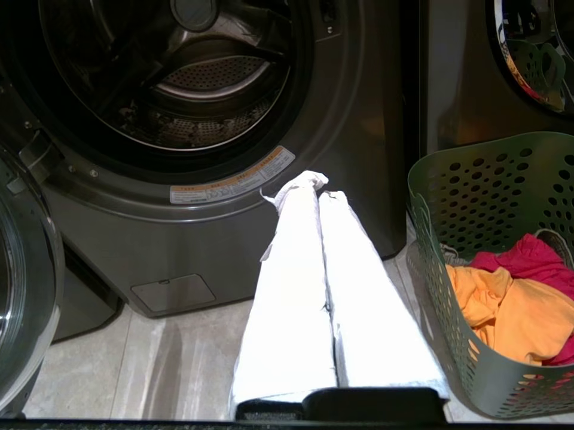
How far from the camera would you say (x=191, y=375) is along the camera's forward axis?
812 mm

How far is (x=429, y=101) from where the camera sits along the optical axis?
2.064 ft

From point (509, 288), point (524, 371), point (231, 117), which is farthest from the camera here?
point (231, 117)

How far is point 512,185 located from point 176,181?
1.993 ft

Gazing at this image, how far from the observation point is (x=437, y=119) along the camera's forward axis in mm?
645

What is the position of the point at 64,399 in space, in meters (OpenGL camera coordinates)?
(-0.495, -0.411, -0.843)

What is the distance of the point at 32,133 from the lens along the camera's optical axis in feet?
1.971

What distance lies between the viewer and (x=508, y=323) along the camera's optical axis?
576mm

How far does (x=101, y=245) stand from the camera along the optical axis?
0.736 meters

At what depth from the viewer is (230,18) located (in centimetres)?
97.0

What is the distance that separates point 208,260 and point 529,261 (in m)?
0.588

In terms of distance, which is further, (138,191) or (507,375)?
(138,191)

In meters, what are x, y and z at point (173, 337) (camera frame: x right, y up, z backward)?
(-0.265, -0.282, -0.890)

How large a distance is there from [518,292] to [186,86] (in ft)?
2.998

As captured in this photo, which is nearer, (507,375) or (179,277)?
(507,375)

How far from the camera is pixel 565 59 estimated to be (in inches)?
21.70

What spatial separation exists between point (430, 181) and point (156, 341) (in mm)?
686

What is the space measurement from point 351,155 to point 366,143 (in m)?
0.032

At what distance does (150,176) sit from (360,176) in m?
0.373

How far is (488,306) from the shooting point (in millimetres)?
594

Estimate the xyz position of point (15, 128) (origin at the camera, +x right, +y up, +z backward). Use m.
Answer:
(-0.423, 0.136, -0.596)

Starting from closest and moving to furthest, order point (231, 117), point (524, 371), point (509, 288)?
point (524, 371), point (509, 288), point (231, 117)

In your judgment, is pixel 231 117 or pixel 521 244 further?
pixel 231 117
